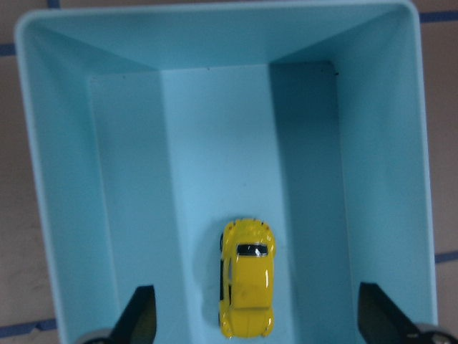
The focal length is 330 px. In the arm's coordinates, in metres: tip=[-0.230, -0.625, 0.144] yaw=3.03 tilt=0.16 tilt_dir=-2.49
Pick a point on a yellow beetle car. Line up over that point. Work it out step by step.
Yellow beetle car: at (247, 244)
Going straight down, the gripper lands at: (229, 246)
Gap right in the image ≈ 0.014 m
Gap up in the image ≈ 0.003 m
Image right, in the arm's axes = (cos(yaw), sin(yaw)) = (cos(3.03), sin(3.03)) = (-0.994, 0.111)
Image up, in the arm's axes = (-sin(yaw), cos(yaw)) = (-0.111, -0.994)
Move = gap right * image right + gap up * image up = 0.014 * (-0.994, 0.111) + 0.003 * (-0.111, -0.994) = (-0.014, -0.001) m
Goal = tip + move = (-0.230, -0.625) + (-0.014, -0.001) = (-0.244, -0.626) m
Distance to move = sqrt((-0.014)^2 + (-0.001)^2) = 0.014 m
Lined up before moving (within 0.02 m)? 0.014 < 0.02, so yes
